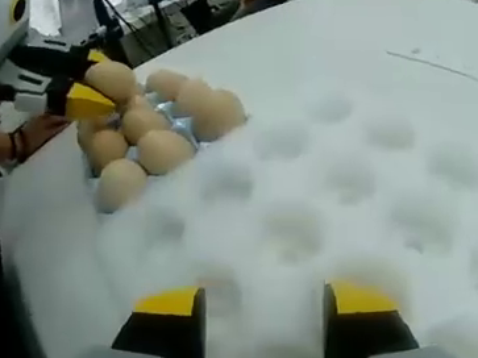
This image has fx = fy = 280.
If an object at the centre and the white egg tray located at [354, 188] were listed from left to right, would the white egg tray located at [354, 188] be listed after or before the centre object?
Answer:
After
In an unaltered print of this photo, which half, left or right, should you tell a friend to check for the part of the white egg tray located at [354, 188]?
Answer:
Right
